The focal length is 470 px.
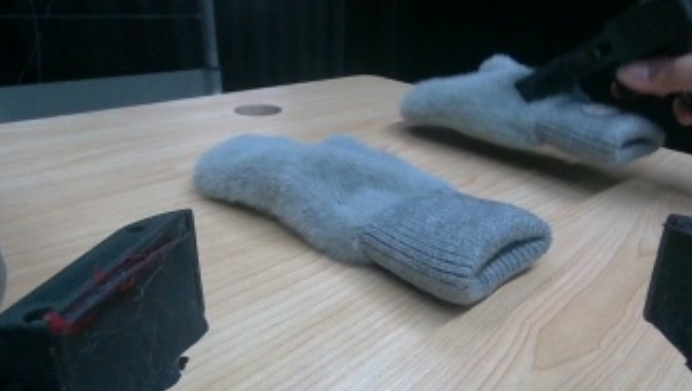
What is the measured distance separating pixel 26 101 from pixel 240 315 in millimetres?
1097

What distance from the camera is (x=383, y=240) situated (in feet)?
0.743

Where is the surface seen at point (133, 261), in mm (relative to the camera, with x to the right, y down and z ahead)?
(-32, 10, 72)

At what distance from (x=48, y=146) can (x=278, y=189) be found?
0.241m

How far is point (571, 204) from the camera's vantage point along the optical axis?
12.45 inches

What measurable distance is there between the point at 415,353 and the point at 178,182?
8.69 inches

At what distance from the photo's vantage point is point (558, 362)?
0.584ft

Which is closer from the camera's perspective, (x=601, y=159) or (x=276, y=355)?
(x=276, y=355)

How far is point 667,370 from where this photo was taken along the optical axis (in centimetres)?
17.3

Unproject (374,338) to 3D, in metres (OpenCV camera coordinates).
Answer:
(0.012, 0.060, 0.191)

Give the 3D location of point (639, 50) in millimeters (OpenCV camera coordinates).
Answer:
(188, -93, 285)

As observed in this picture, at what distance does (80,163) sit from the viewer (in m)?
0.362

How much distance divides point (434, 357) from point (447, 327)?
2.0 cm

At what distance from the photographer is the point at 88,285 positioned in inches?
2.52

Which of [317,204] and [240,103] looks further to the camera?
[240,103]

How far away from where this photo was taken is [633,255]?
0.832ft

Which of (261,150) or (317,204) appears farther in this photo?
(261,150)

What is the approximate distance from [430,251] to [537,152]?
254mm

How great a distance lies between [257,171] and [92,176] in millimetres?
141

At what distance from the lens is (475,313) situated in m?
0.207

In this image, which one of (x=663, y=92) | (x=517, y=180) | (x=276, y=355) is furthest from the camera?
(x=517, y=180)

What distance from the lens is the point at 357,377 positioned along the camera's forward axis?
172mm

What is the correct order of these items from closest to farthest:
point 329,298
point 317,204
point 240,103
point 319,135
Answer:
point 329,298 < point 317,204 < point 319,135 < point 240,103
